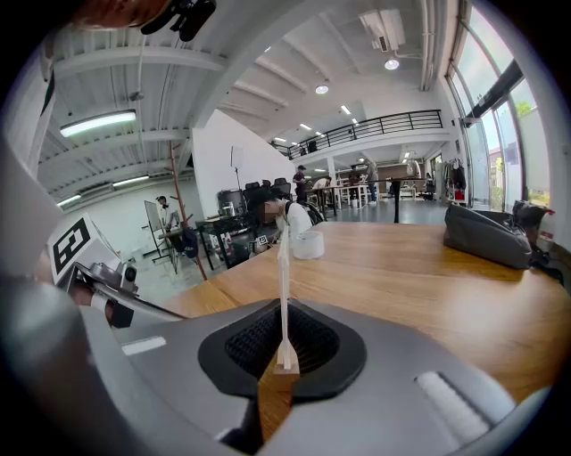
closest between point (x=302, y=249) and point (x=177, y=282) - Point (x=302, y=249).
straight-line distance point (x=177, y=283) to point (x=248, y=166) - 2.94m.
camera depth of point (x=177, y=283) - 1.73m.
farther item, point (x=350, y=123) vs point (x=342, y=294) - Point (x=350, y=123).
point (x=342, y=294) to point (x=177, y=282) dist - 2.52m.
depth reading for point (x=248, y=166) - 3.15m.
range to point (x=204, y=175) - 2.27m.
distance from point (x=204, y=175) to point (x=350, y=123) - 5.67m.
